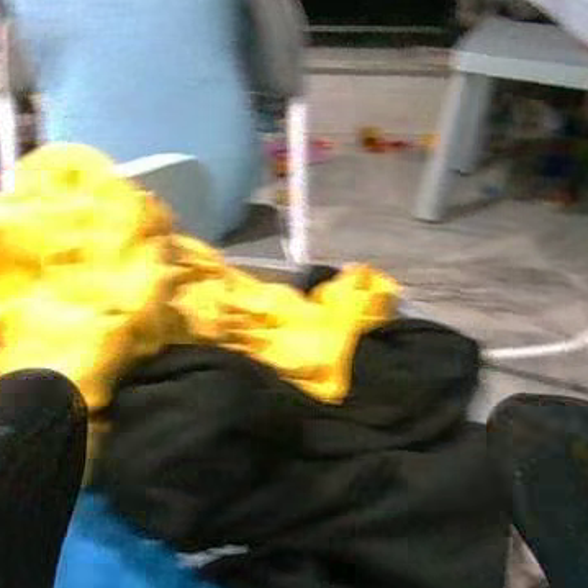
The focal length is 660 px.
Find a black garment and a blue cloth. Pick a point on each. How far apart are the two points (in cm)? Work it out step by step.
Black garment: pixel (366, 503), depth ≈ 32.0 cm
Blue cloth: pixel (140, 64), depth ≈ 87.6 cm
Difference across the image ≈ 53.6 cm
Depth difference = 87.6 − 32.0 = 55.6 cm
Straight-line distance = √(difference across the image² + depth difference²) = √(53.6² + 55.6²) = 77.2 cm
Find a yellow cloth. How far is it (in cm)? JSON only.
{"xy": [66, 274], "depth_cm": 33.0}
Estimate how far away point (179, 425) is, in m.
0.285
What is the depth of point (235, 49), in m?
0.904
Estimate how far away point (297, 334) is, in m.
0.487
